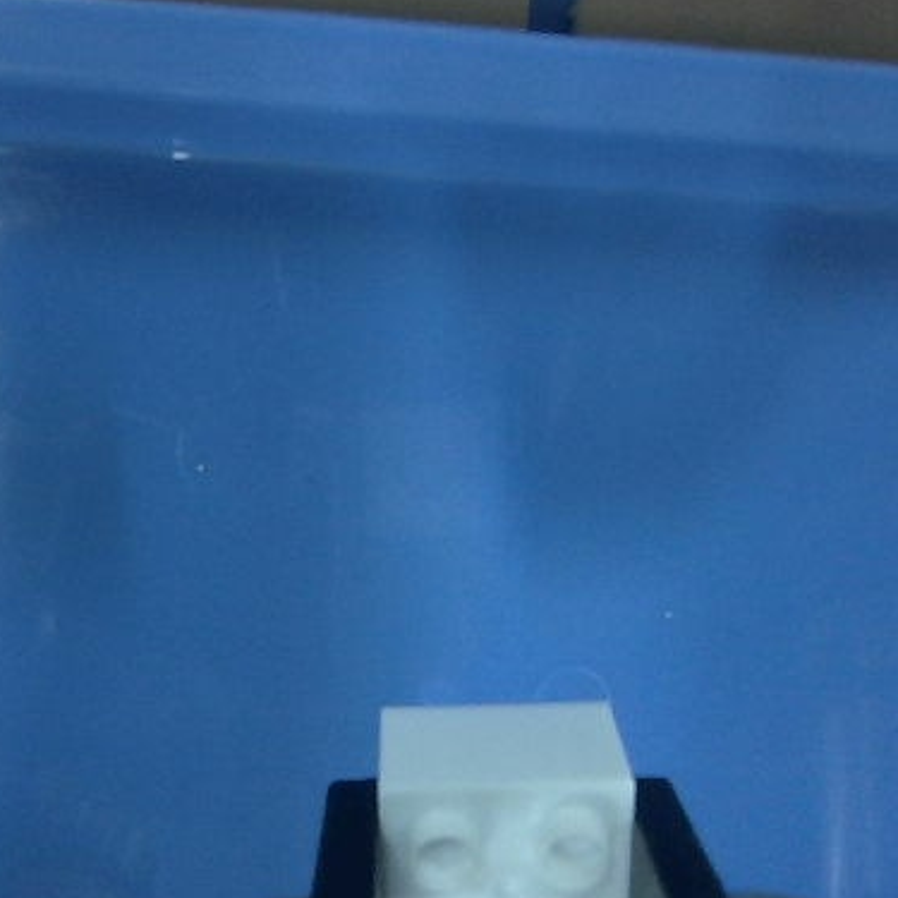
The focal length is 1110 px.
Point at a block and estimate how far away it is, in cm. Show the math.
Pixel: (504, 798)
Edges: (381, 851), (628, 851)
Apparent span = 628 - 381 = 247 px
True span: about 3.1 cm
Depth = focal length * true span / apparent span = 1110 * 3.1 / 247 = 13.9 cm
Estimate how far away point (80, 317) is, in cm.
21.0
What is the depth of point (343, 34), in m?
0.17
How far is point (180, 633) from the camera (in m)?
0.23
